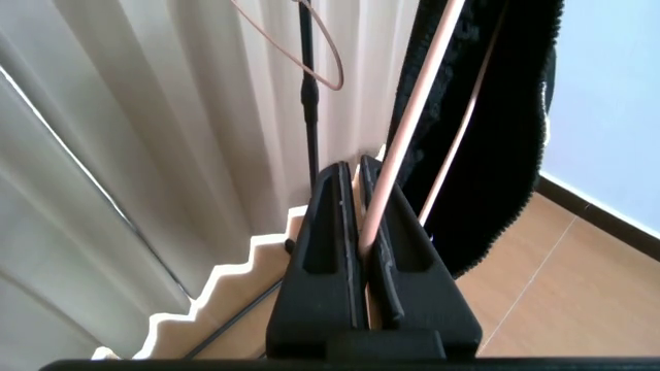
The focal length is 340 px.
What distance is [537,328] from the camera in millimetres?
1083

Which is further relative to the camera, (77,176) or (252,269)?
(252,269)

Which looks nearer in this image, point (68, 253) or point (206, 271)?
point (68, 253)

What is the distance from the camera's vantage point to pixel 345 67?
3.301 ft

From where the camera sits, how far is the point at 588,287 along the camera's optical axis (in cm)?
116.7

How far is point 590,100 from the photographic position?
118.5 centimetres

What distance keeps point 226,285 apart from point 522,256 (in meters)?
1.116

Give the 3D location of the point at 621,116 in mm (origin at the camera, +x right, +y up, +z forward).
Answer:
(1010, 240, 1135)

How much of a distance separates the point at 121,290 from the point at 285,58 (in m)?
0.757

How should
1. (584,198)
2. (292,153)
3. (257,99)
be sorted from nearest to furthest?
(257,99) < (292,153) < (584,198)

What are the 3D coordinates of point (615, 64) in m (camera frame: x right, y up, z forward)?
(0.942, 0.401, 1.083)

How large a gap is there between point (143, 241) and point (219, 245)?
25.6cm

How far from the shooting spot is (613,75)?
110.1 centimetres

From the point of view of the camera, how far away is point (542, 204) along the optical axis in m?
1.441

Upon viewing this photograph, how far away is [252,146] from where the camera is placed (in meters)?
0.912

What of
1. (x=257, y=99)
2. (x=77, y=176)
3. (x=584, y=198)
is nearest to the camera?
(x=77, y=176)

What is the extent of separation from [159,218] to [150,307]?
363mm

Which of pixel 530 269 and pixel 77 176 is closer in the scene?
pixel 77 176

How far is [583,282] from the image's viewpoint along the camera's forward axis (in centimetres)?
117.7

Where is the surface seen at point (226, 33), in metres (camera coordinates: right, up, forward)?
(-0.202, 0.311, 0.676)

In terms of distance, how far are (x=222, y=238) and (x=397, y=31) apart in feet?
2.831

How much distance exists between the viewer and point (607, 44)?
42.37 inches

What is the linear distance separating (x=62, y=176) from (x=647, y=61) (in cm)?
157.8
